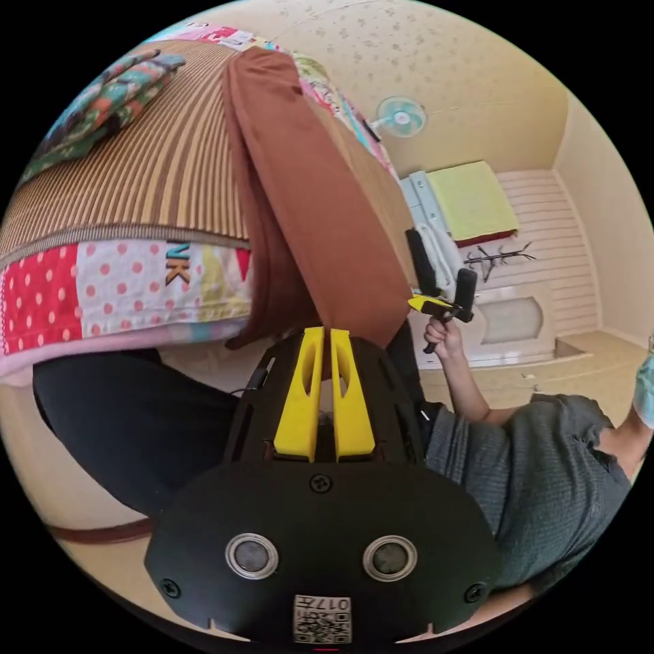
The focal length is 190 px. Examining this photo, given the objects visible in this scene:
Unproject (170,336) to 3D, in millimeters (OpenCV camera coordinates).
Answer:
(-206, 2, 198)

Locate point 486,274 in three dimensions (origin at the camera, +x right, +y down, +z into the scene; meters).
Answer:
(2.086, -0.801, 1.976)

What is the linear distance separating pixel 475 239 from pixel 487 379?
68.79 inches

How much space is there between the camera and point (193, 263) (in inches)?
7.14

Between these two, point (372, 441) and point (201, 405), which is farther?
point (201, 405)

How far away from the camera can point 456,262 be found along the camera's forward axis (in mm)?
847

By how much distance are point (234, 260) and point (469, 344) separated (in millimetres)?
3093

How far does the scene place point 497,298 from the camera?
1985 millimetres

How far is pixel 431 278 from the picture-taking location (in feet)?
3.189

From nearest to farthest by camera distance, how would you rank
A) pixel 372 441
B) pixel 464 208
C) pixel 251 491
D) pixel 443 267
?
1. pixel 251 491
2. pixel 372 441
3. pixel 443 267
4. pixel 464 208

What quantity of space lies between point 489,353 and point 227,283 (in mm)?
3242

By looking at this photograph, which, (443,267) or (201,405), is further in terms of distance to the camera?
(443,267)

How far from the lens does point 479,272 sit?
2023mm

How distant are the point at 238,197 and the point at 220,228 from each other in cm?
7.1

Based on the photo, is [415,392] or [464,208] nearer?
[415,392]

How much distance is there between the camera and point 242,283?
0.245 m

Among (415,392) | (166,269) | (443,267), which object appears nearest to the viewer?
(166,269)

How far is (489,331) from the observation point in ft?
7.196

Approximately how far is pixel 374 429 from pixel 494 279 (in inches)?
117.62

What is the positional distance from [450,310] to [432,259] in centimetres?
75.5

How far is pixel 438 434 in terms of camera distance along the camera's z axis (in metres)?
0.322

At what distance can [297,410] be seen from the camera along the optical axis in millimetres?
74

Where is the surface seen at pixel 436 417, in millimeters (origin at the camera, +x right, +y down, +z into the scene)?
(242, 186, 374)
